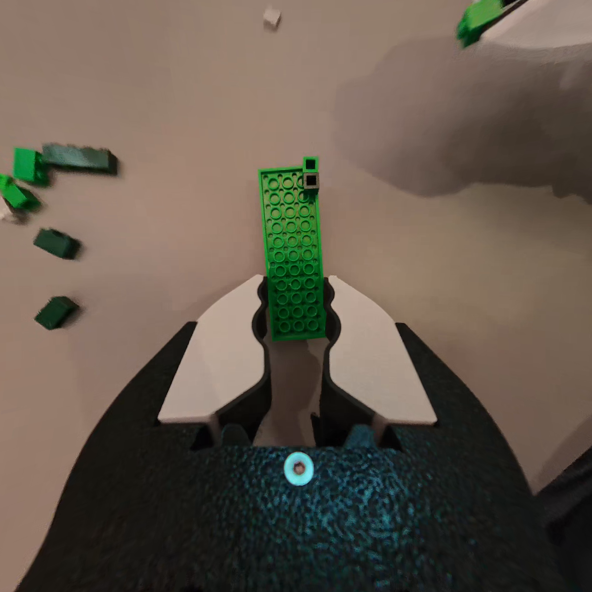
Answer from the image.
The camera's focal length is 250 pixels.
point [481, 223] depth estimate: 6.5 in
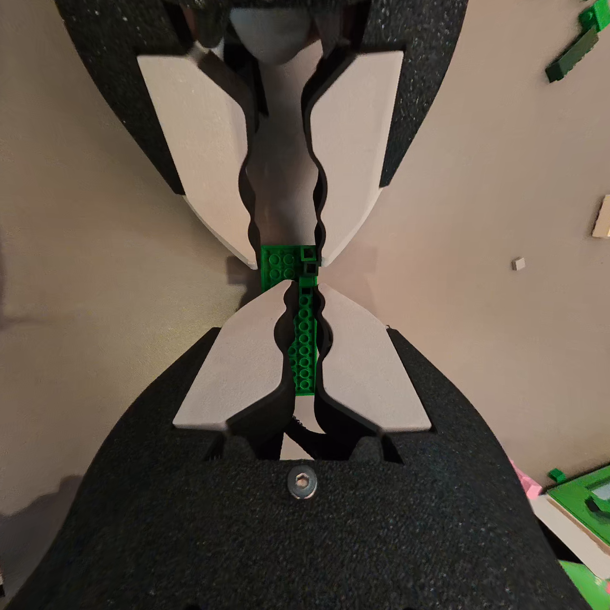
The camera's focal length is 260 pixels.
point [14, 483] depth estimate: 6.1 in
